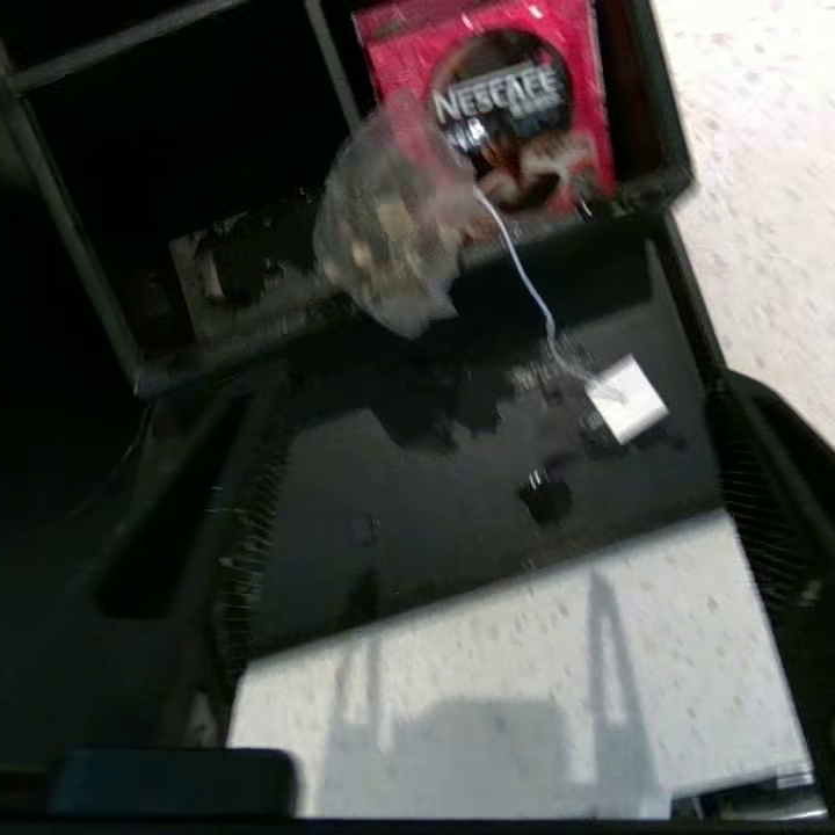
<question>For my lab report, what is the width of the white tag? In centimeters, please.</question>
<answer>Approximately 1.9cm.</answer>
